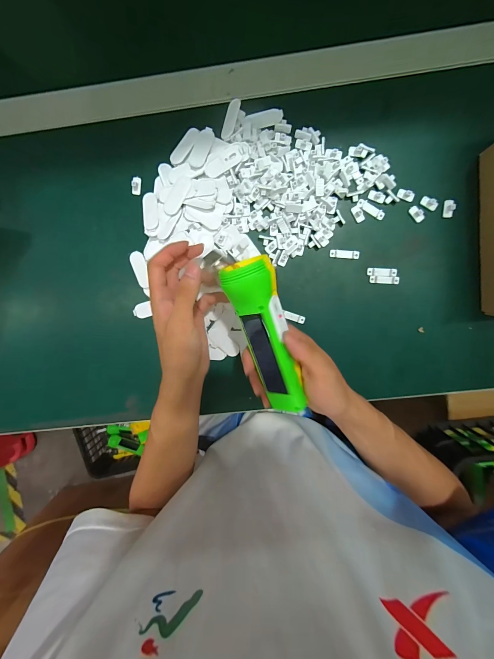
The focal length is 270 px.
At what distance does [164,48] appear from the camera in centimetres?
72.3

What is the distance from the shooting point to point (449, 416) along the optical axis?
23.64 inches

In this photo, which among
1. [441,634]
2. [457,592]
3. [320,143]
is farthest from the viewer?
[320,143]

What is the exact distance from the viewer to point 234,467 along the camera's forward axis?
1.167ft

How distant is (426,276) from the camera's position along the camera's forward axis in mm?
349

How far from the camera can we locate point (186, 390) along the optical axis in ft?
0.922

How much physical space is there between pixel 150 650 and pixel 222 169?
1.441ft

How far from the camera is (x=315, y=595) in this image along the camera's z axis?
7.73 inches

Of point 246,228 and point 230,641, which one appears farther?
point 246,228

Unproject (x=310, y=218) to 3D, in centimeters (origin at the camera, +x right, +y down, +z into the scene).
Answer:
(7.9, -13.9, 34.0)

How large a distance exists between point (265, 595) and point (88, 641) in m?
0.128

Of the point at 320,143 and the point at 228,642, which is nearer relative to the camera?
the point at 228,642

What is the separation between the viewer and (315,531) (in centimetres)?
23.9

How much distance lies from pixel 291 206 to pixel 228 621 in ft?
1.283

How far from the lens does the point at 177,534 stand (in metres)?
0.273

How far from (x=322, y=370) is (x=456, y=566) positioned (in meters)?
0.183

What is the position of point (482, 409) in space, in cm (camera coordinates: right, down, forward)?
(51.6, 17.6, 59.7)

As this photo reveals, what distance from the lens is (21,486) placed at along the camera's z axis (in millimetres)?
1238

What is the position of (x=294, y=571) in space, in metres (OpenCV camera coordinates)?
(0.038, 0.193, 0.217)

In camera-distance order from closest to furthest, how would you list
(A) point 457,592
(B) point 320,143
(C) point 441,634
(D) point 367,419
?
(C) point 441,634 < (A) point 457,592 < (D) point 367,419 < (B) point 320,143

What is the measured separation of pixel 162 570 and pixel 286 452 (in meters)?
0.168

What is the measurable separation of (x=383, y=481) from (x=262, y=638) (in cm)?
21.0
